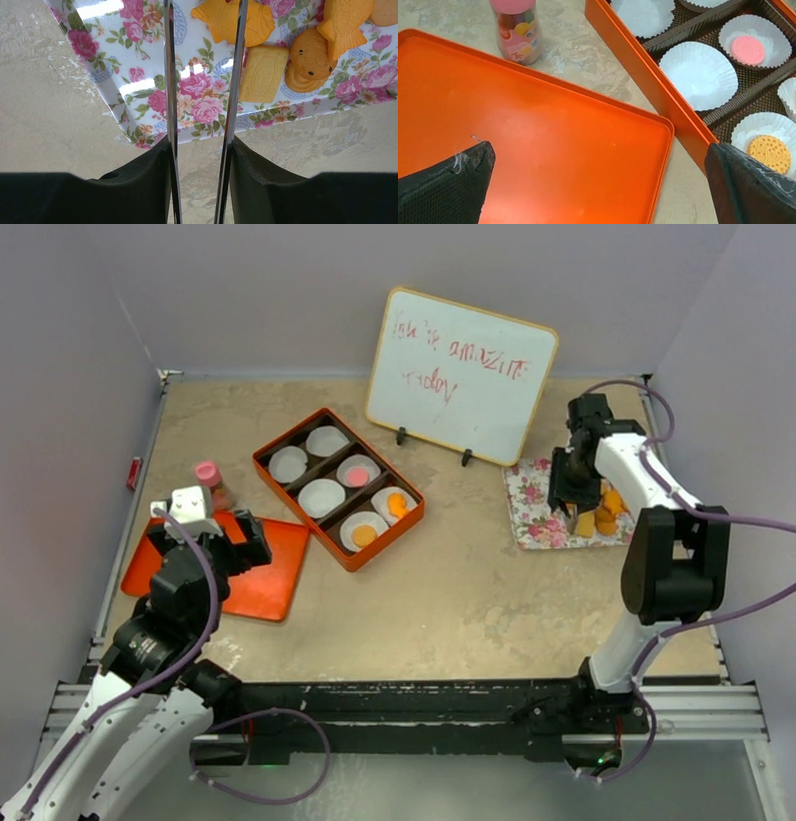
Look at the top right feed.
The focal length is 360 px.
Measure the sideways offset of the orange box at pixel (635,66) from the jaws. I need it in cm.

Right 2 centimetres.

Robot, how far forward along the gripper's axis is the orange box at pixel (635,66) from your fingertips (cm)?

21 centimetres.

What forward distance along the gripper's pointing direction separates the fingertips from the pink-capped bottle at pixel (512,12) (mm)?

189 millimetres.

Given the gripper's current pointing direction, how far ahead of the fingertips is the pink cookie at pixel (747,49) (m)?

0.26 metres.

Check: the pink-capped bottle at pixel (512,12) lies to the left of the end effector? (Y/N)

Y.

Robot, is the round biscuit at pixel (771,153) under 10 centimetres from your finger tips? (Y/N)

N.

